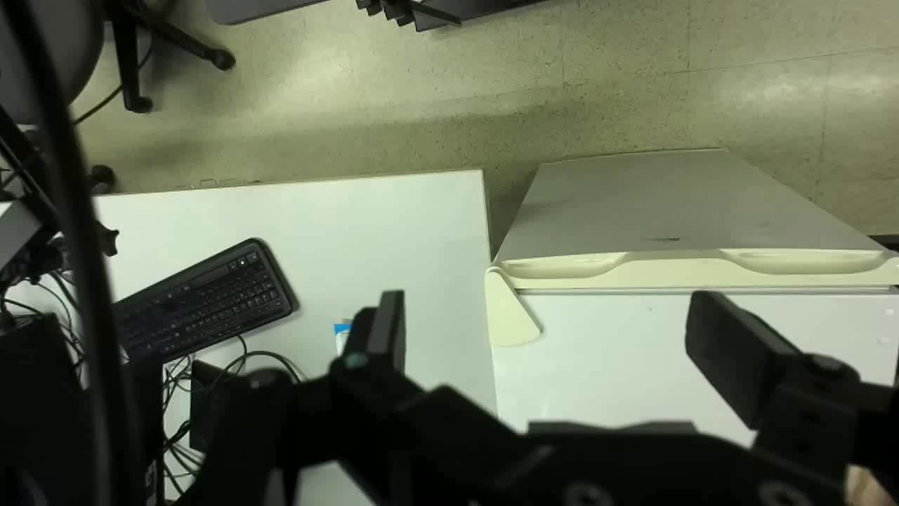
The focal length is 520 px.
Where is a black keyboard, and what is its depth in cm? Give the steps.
Location: (226, 296)
Edges: (184, 270), (218, 342)
Size in pixels = sqrt((218 - 184)**2 + (342 - 270)**2) = 80 px
Real size ~ 16.6 cm
Depth = focal length * real size / size in pixels = 520 * 16.6 / 80 = 107.9 cm
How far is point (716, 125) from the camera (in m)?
1.353
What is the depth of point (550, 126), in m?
1.471
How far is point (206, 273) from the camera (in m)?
1.036
